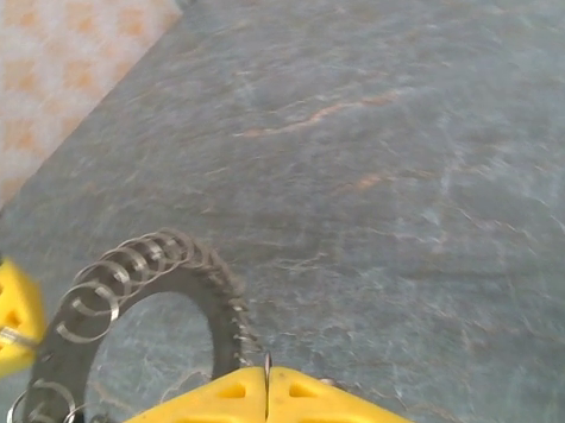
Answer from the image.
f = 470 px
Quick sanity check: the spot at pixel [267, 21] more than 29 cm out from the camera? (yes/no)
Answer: Yes.
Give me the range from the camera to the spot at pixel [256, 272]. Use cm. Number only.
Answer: 36.8
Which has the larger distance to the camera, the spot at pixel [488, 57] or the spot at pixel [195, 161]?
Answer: spot at pixel [195, 161]
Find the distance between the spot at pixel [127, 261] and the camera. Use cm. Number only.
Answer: 21.1
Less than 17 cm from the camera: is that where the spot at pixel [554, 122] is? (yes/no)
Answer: No.
